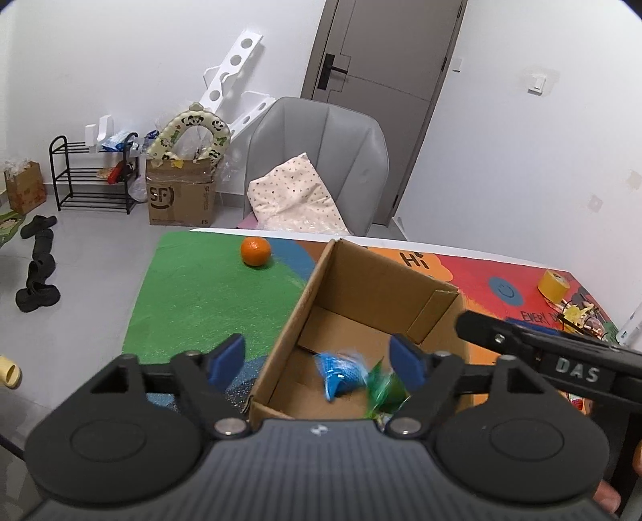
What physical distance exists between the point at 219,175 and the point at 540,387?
1.816 metres

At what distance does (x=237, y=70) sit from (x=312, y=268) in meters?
1.443

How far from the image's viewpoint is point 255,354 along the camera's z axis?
29.5 centimetres

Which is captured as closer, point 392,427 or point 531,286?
point 392,427

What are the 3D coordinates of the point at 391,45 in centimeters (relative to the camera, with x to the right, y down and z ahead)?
(44.4, -135.9, 141.3)

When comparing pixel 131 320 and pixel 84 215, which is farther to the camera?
pixel 84 215

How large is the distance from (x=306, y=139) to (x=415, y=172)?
123.6 cm

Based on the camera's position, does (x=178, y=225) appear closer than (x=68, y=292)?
No

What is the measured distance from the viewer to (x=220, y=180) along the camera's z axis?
170.9cm

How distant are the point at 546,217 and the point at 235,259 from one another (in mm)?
1160

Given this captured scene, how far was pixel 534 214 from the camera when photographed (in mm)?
987

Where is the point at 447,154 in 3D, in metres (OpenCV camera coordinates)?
(0.774, -0.676, 1.577)

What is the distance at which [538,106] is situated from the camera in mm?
897

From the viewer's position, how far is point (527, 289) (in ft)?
1.838

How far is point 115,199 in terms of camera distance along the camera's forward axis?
160.5 cm

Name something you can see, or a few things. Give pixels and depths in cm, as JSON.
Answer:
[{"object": "colourful mat", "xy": [192, 297], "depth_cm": 33.6}, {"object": "cardboard box", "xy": [360, 280], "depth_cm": 32.8}]

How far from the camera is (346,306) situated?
0.352 meters

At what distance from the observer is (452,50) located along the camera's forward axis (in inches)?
56.18
